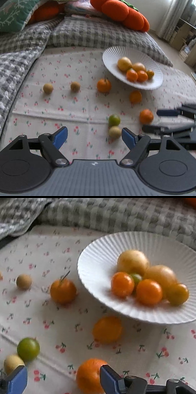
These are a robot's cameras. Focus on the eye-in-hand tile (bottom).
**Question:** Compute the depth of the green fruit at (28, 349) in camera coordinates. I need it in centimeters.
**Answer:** About 20.6cm.

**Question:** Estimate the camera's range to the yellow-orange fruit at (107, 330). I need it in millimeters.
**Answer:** 225mm, roughly.

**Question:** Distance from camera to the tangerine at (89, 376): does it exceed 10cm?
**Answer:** Yes.

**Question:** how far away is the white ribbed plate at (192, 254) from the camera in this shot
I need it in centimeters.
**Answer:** 30.6cm from the camera.

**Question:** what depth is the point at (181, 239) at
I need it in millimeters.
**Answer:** I'd estimate 358mm.

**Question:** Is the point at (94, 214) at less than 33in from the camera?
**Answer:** Yes.

